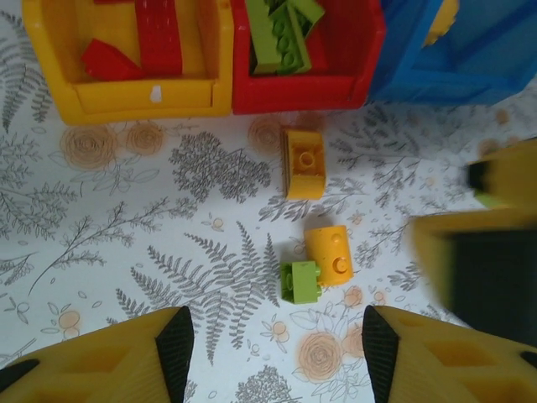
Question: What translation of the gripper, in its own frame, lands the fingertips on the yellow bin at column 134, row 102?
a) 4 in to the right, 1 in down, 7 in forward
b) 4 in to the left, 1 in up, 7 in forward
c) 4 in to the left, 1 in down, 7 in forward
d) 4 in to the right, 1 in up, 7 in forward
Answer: b) 4 in to the left, 1 in up, 7 in forward

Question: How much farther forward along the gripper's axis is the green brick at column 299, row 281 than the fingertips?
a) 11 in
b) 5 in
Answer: b) 5 in

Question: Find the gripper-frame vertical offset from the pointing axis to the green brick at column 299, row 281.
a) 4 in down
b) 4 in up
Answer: a) 4 in down

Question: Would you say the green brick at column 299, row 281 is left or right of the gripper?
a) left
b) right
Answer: b) right

